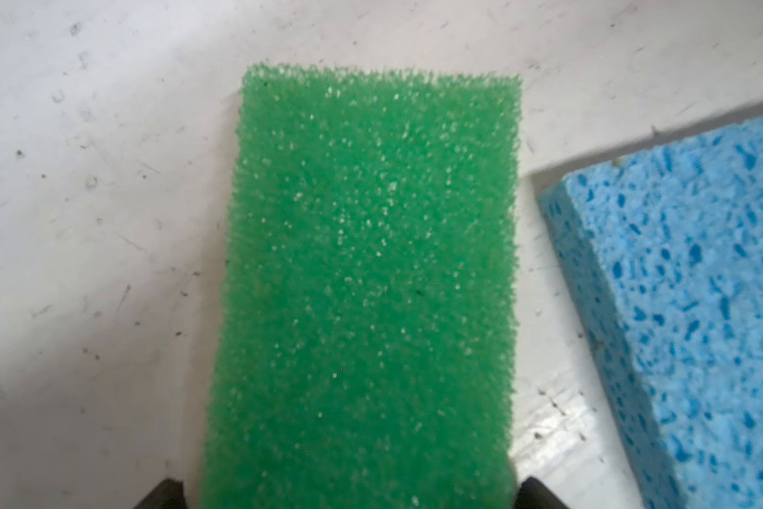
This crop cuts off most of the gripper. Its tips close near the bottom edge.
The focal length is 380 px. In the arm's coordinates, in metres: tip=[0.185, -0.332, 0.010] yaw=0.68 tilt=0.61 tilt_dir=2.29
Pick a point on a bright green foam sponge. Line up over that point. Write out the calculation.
Bright green foam sponge: at (360, 480)
Spot straight below the gripper: (342, 498)
Gap right in the picture ~ 0.005 m
Gap up in the picture ~ 0.004 m
Picture right, in the arm's axes = (cos(yaw), sin(yaw)) = (cos(0.68), sin(0.68)) = (0.778, 0.629)
Picture up, in the arm's axes = (-sin(yaw), cos(yaw)) = (-0.629, 0.778)
Move = gap right * picture right + gap up * picture up = 0.005 * (0.778, 0.629) + 0.004 * (-0.629, 0.778) = (0.001, 0.006) m
Goal = tip + move = (0.185, -0.332) + (0.001, 0.006) = (0.186, -0.326) m
Length of the move = sqrt(0.001**2 + 0.006**2) = 0.006 m
Lined up to begin with (within 0.02 m)? 0.006 < 0.02, so yes
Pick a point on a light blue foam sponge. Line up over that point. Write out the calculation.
Light blue foam sponge: at (718, 238)
Spot straight below the gripper: (342, 498)
Gap right in the picture ~ 0.090 m
Gap up in the picture ~ 0.059 m
Picture right, in the arm's axes = (cos(yaw), sin(yaw)) = (cos(0.68), sin(0.68)) = (0.778, 0.629)
Picture up, in the arm's axes = (-sin(yaw), cos(yaw)) = (-0.629, 0.778)
Move = gap right * picture right + gap up * picture up = 0.090 * (0.778, 0.629) + 0.059 * (-0.629, 0.778) = (0.033, 0.103) m
Goal = tip + move = (0.185, -0.332) + (0.033, 0.103) = (0.218, -0.229) m
Length of the move = sqrt(0.033**2 + 0.103**2) = 0.108 m
Lined up to begin with (within 0.02 m)? 0.108 >= 0.02, so no
